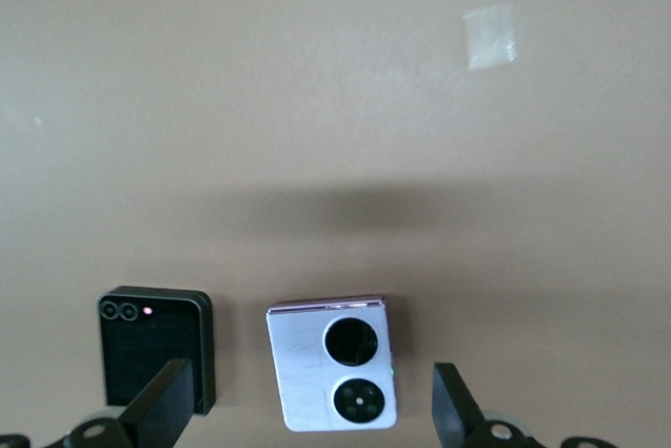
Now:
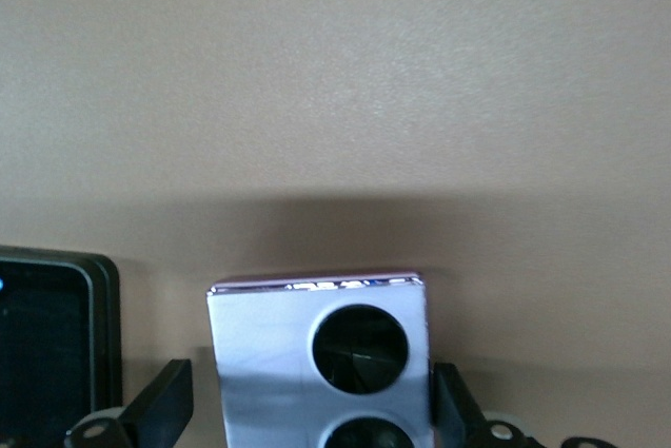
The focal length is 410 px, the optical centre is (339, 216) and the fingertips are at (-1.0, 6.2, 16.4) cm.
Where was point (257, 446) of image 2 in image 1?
[296, 396]
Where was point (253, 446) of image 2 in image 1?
[294, 396]
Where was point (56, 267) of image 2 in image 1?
[179, 300]
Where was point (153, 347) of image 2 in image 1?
[235, 344]
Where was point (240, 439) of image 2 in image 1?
[287, 392]
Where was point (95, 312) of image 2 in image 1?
[203, 325]
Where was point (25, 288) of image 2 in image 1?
[163, 312]
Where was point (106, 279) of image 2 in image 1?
[206, 305]
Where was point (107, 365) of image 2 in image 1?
[209, 355]
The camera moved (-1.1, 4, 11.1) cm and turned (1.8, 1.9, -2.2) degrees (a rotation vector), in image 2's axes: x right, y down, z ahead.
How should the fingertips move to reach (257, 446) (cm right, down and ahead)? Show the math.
Match in image 1: (296, 396)
Lens distortion: small
Corrected for the turn = (296, 396) rotated by (-1.8, -1.9, 2.2) degrees = (274, 410)
Parallax in y = 410 - 446 = -36 px
Pixels from centre = 410 - 216 = 194 px
Depth = (focal length · move down - pixels from centre · move ahead) / parallax = (410 · 4 - 194 · 11.1) / (-36) = (1640 - 2153.4) / (-36) = -513.4 / (-36) = 14.3 cm
Right of the camera = (x - centre x) · depth / focal length = (257 - 339) · 14.3 / 410 = -2.9 cm
Down from the camera = (y - centre y) · depth / focal length = (446 - 216) · 14.3 / 410 = 8.0 cm
Offset = (right, down, depth) - fingertips = (-2.9, 8.0, 14.3) - (-1.0, 6.2, 16.4) = (-1.9, 1.8, -2.1) cm
Between the fingers? maybe
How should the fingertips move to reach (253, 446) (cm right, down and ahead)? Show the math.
Match in image 1: (294, 396)
Lens distortion: small
Corrected for the turn = (294, 396) rotated by (-1.8, -1.9, 2.2) degrees = (272, 410)
Parallax in y = 410 - 446 = -36 px
Pixels from centre = 410 - 216 = 194 px
Depth = (focal length · move down - pixels from centre · move ahead) / parallax = (410 · 4 - 194 · 11.1) / (-36) = (1640 - 2153.4) / (-36) = -513.4 / (-36) = 14.3 cm
Right of the camera = (x - centre x) · depth / focal length = (253 - 339) · 14.3 / 410 = -3.0 cm
Down from the camera = (y - centre y) · depth / focal length = (446 - 216) · 14.3 / 410 = 8.0 cm
Offset = (right, down, depth) - fingertips = (-3.0, 8.0, 14.3) - (-1.0, 6.2, 16.4) = (-2.0, 1.8, -2.1) cm
Between the fingers? maybe
